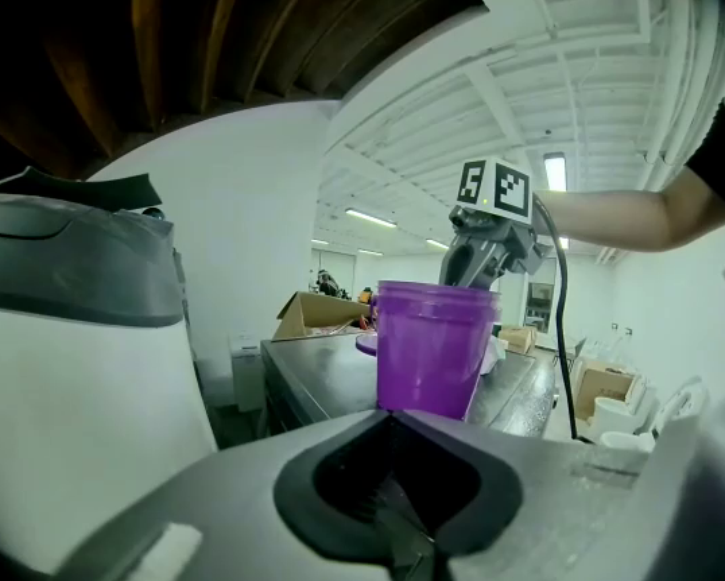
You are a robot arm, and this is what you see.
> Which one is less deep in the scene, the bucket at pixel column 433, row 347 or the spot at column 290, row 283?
I'd say the bucket at pixel column 433, row 347.
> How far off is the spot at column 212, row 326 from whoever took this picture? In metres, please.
Estimated at 1.169 m.
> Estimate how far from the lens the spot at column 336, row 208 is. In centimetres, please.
404.7 cm.
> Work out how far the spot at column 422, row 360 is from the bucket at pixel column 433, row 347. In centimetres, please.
Estimated: 1.9 cm.
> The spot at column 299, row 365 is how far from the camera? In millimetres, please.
Depth: 358 mm.
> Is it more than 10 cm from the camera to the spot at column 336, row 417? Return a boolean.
True
